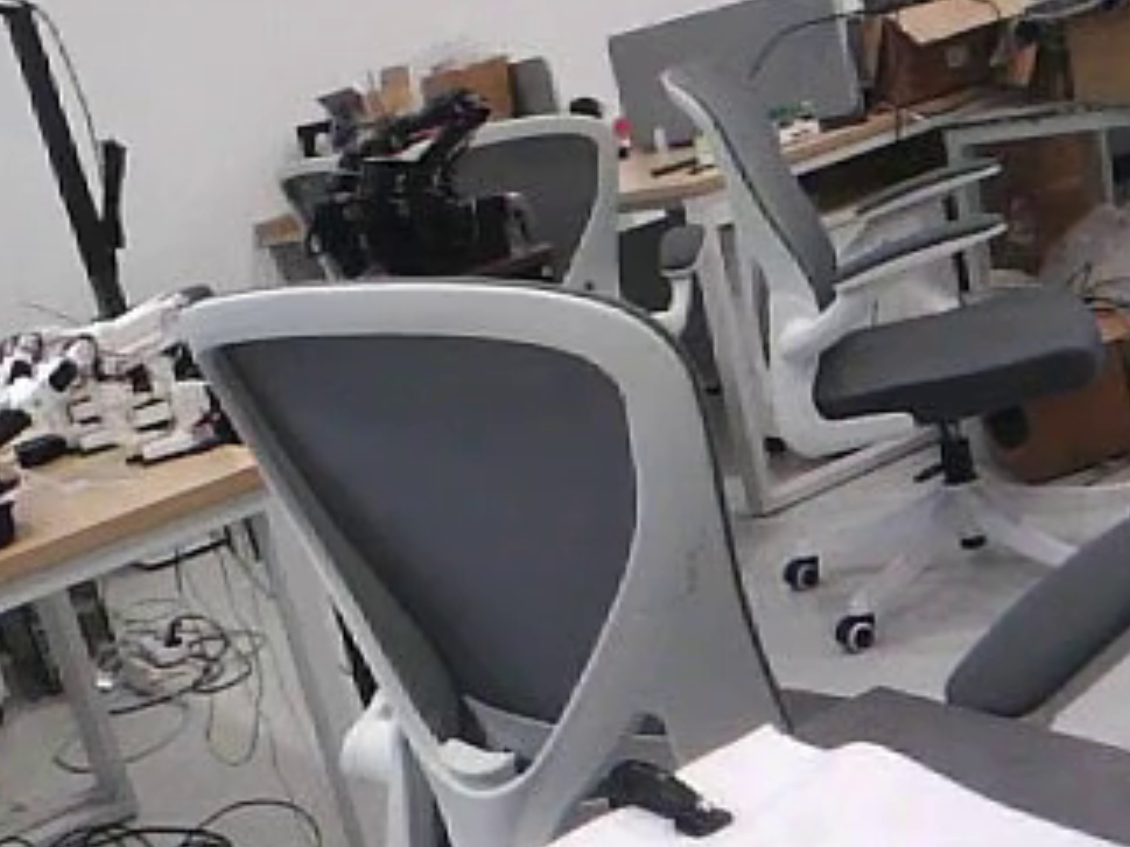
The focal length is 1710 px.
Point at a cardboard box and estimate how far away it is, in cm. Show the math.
Pixel: (939, 47)
Endpoints: (940, 2), (962, 90)
Size in pixels = sqrt((962 - 940)^2 + (90 - 2)^2) = 91 px
True size ≈ 17.6 cm
Depth = focal length * true size / size in pixels = 1710 * 17.6 / 91 = 330.7 cm
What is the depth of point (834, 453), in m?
2.828
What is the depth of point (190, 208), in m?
4.768
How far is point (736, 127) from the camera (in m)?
2.740
